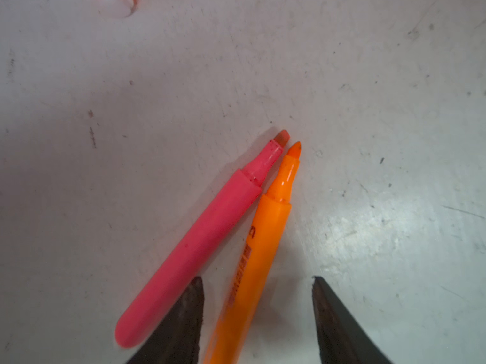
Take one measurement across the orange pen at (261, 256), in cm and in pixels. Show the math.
Actual size ≈ 1.4 cm
Edge pixels: (243, 250), (272, 260)
Apparent size = sqrt((272 - 243)^2 + (260 - 250)^2) = 31 px
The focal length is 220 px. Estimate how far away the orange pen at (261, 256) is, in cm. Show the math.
Distance = focal length * actual size / apparent size = 220 * 1.4 / 31 = 9.9 cm
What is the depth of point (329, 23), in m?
0.10
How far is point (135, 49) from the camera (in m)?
0.11
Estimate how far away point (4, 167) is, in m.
0.11
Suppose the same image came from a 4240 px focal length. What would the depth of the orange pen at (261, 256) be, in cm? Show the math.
Distance = focal length * actual size / apparent size = 4240 * 1.4 / 31 = 191.5 cm
